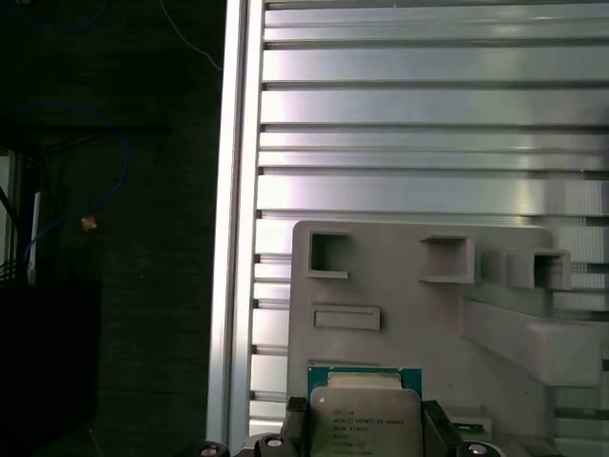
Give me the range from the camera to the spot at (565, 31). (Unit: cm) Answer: 32.9 centimeters
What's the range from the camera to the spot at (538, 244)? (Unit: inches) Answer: 12.3 inches
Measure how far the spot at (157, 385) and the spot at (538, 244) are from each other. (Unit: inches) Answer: 44.7 inches
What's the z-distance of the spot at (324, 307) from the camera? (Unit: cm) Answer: 31.2 centimeters
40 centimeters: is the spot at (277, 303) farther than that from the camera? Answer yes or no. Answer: no
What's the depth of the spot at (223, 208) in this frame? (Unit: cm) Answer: 33.9 centimeters
